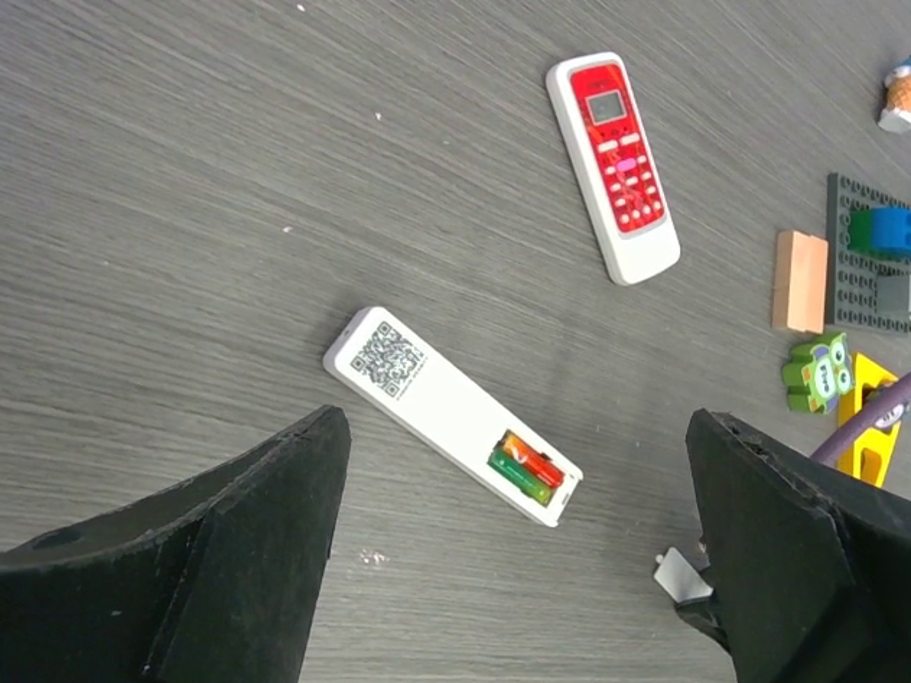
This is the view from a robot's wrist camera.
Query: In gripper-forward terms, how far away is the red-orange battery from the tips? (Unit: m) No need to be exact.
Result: ~0.08 meters
